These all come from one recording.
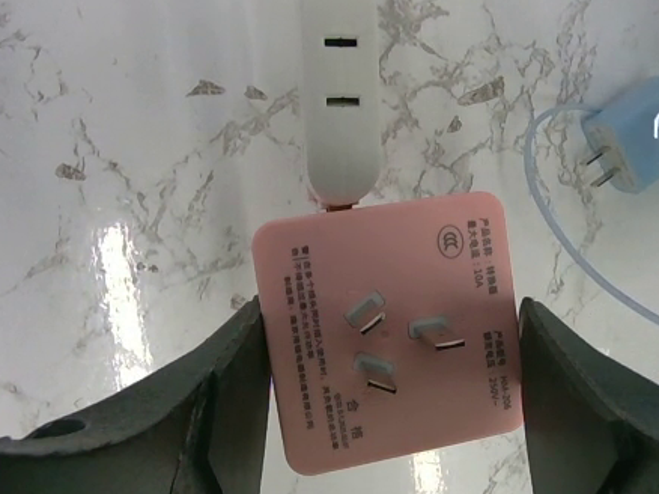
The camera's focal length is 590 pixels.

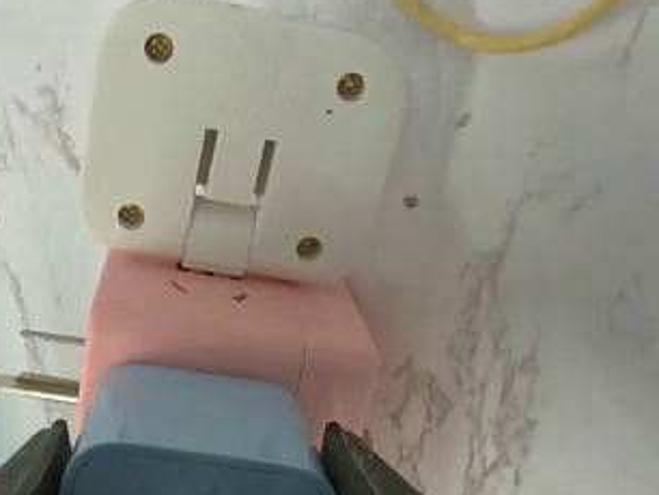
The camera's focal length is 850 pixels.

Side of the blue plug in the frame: left.
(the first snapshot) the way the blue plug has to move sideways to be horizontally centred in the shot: left.
